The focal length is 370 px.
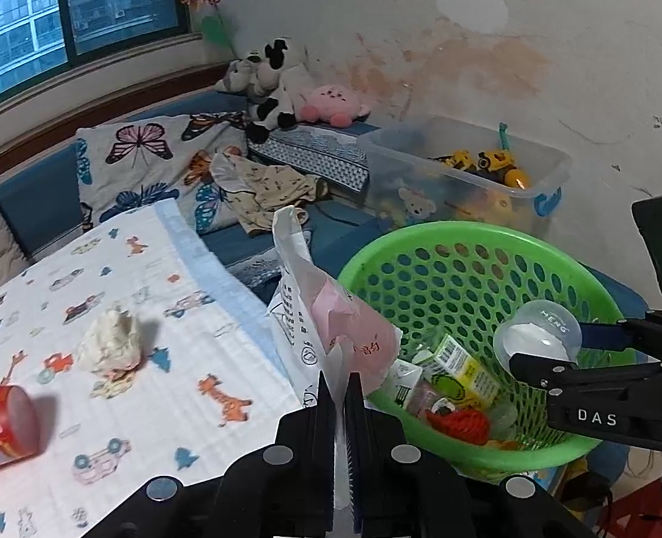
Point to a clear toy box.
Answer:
[477, 182]

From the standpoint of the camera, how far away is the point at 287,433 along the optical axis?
0.09 metres

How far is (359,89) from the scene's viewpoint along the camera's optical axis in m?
1.12

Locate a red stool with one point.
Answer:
(655,519)

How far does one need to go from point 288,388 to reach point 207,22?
1627 mm

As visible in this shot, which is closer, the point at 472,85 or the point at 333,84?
the point at 472,85

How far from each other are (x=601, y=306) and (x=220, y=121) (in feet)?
3.98

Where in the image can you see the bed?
[34,483]

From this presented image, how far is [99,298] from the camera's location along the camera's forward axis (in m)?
0.35

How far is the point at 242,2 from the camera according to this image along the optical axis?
128.0 cm

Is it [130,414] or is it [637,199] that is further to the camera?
[637,199]

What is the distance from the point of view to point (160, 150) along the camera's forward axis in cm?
103.5

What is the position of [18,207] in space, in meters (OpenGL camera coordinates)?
(-0.992, 0.213, -0.862)

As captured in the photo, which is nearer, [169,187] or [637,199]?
[637,199]

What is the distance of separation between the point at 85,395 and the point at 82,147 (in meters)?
1.02

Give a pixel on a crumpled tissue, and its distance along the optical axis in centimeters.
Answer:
[115,341], 24.3 centimeters

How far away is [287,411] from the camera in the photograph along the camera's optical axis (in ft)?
0.76

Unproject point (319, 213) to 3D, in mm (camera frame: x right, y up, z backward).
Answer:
(-32, 158, -1056)

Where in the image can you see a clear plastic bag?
(329,314)

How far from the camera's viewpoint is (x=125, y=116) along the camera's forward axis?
1.23 m

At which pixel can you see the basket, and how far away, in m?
(456, 254), 0.390 m

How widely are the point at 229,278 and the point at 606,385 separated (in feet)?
1.05

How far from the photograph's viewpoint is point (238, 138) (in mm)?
1197
